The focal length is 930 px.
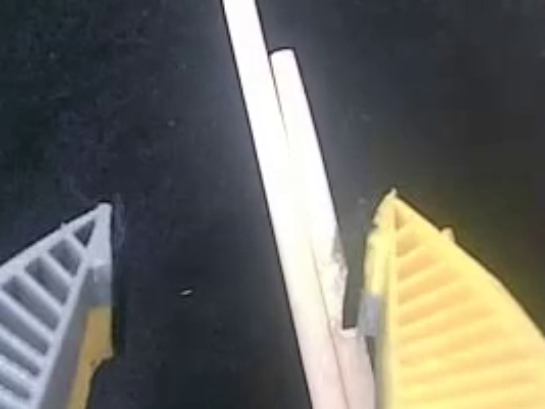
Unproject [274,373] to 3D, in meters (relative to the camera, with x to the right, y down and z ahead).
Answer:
(0.000, 0.028, 0.163)

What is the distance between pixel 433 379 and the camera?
104mm

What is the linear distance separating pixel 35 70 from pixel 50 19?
0.033ft

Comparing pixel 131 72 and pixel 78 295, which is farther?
pixel 131 72

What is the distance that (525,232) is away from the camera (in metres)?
0.171

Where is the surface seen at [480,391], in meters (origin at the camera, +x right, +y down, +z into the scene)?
(0.022, 0.019, 0.102)

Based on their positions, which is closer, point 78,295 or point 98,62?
point 78,295

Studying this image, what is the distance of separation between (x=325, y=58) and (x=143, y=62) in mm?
34

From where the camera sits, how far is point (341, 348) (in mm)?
161

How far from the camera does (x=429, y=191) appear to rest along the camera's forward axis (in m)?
0.170

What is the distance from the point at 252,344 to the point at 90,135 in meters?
0.046

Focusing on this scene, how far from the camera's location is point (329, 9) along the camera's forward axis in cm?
17.3

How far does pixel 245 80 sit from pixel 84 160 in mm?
32

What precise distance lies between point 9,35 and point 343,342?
0.265 ft

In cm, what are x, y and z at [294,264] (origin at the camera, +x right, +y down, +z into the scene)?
(0.4, 1.0, 16.2)

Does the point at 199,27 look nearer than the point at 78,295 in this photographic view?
No

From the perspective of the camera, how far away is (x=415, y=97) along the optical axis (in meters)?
0.172

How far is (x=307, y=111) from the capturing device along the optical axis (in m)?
0.168

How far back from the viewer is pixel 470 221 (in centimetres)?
17.0

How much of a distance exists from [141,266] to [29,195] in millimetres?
24

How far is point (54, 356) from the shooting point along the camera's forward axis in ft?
0.340
